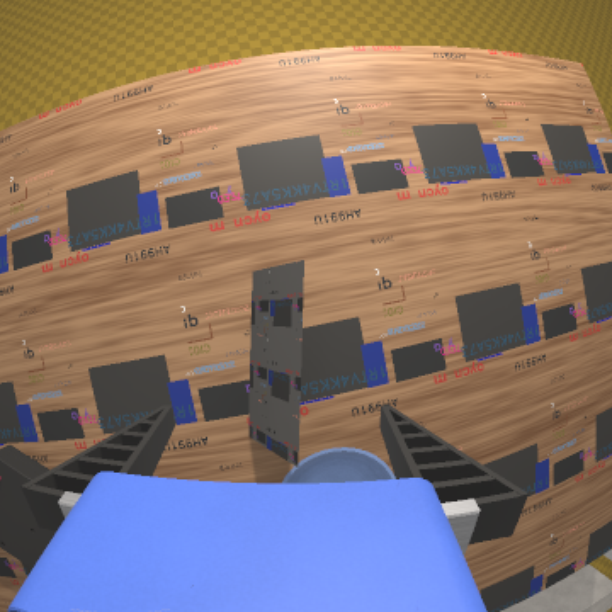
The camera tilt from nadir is 5°.
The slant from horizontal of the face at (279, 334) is 62°.
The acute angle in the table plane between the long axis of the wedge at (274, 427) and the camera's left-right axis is 88°.
